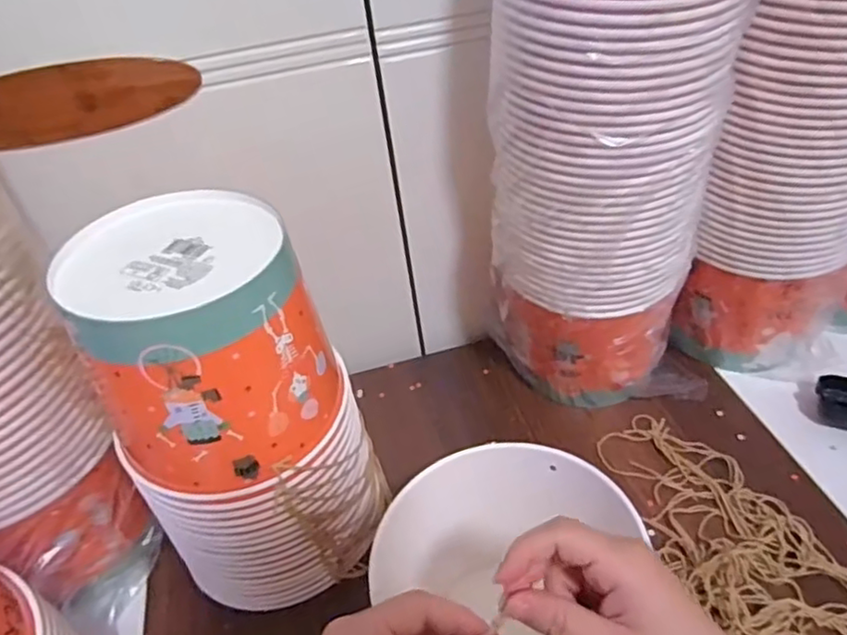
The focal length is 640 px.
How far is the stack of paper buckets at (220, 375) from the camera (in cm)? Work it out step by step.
Edges: (137, 202), (307, 600)
Actual size ≈ 30.7 cm
Apparent size = √((307 - 137)² + (600 - 202)²) = 433 px
Depth = focal length × actual size / apparent size = 640 × 30.7 / 433 = 45.4 cm
